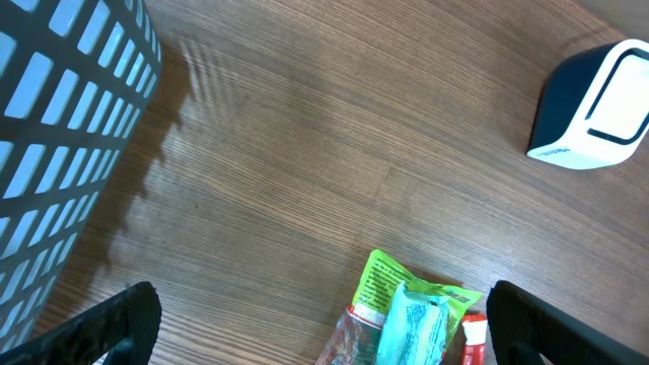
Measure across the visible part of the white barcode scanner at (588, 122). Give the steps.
Physical size ≈ 12.5 cm
Edge pixels: (588, 51), (588, 168)
Size in pixels = 168 - 51 = 117 px
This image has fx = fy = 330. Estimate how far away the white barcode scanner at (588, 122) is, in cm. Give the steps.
Distance = focal length · physical size / size in pixels = 330 · 12.5 / 117 = 35.3 cm
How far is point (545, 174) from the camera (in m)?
0.396
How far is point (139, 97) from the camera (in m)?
0.268
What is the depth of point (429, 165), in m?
0.365
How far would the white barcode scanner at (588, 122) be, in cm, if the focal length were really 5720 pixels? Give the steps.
Distance = focal length · physical size / size in pixels = 5720 · 12.5 / 117 = 611.1 cm
